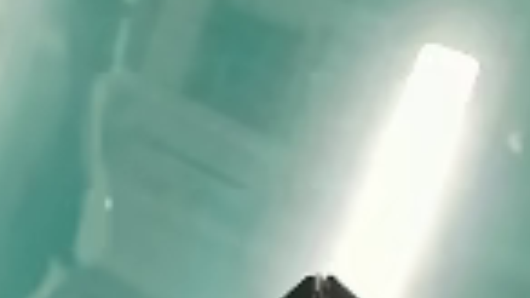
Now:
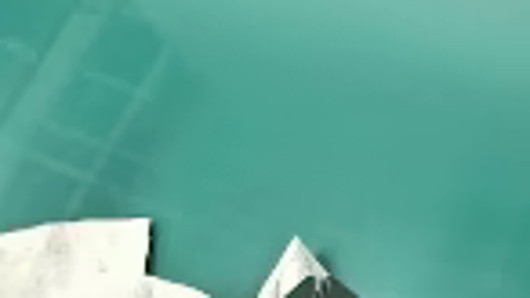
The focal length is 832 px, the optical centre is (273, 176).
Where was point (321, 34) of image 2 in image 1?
out of view
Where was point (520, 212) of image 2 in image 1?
out of view
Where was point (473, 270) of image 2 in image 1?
out of view
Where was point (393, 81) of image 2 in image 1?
out of view
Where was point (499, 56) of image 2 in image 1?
out of view
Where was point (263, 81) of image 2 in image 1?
out of view
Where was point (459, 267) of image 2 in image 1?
out of view
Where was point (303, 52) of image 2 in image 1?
out of view
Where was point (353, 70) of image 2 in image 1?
out of view
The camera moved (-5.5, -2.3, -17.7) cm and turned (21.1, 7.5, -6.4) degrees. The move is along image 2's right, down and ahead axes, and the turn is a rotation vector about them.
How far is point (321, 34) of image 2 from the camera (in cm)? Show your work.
Match in image 1: out of view, so can't triangulate
Depth by eye ≈ 69.5 cm
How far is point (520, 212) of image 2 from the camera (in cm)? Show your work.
Match in image 1: out of view, so can't triangulate
Depth by eye ≈ 57.9 cm
